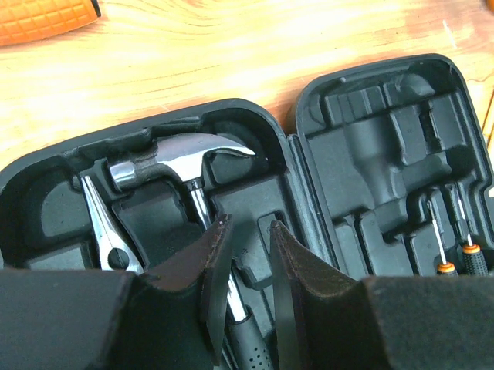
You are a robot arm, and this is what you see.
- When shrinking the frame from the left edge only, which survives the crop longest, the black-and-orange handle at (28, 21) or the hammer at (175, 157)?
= the hammer
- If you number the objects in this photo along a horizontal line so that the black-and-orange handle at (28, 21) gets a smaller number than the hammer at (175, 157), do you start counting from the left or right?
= left
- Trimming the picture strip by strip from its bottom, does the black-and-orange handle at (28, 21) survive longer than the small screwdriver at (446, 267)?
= yes
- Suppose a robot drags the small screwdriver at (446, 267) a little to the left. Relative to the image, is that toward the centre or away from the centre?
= toward the centre
